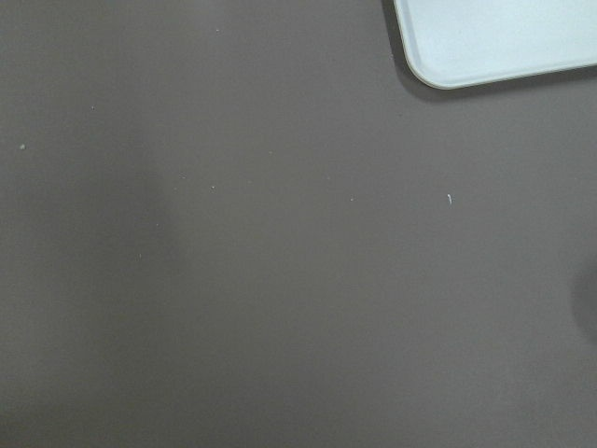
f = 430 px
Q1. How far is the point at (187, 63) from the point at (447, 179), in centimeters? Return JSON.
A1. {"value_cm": 23.6}

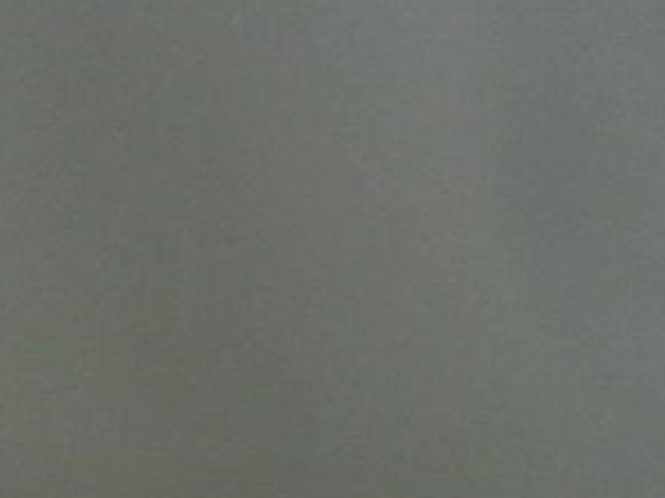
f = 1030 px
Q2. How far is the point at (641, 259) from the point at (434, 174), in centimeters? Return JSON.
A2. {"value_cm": 6.7}

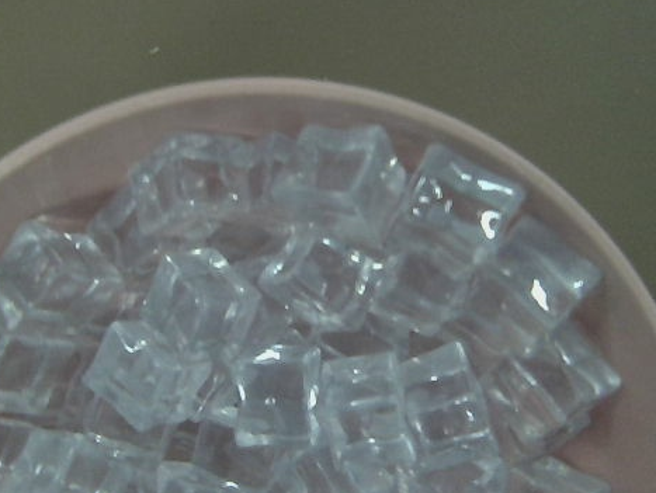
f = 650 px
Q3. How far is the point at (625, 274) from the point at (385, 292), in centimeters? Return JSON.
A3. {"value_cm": 5.8}

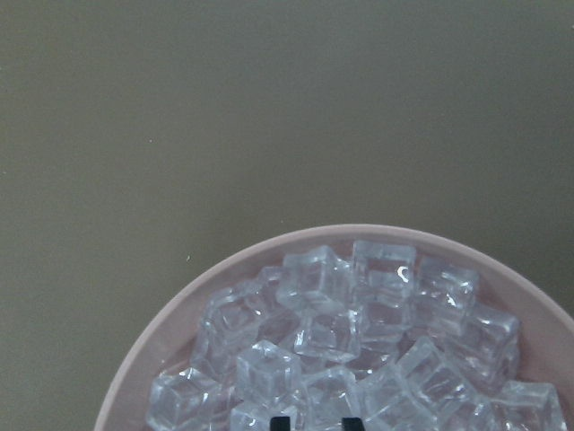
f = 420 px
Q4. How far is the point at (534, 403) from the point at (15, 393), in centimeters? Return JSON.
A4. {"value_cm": 28.2}

